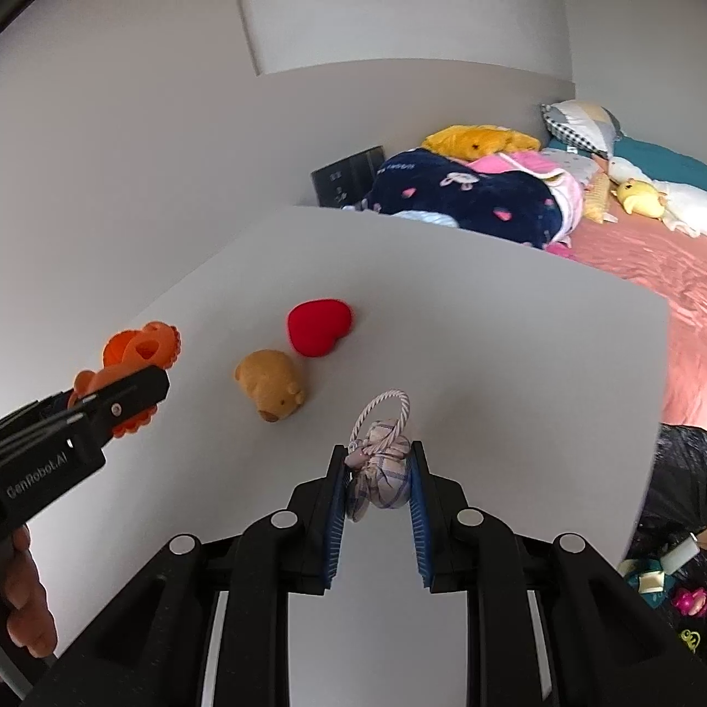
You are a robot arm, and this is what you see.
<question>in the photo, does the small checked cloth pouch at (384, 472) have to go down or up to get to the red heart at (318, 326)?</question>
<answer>up</answer>
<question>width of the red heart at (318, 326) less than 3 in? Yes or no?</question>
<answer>yes</answer>
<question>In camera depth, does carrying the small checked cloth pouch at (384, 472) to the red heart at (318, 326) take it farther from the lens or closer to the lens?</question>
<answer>farther</answer>
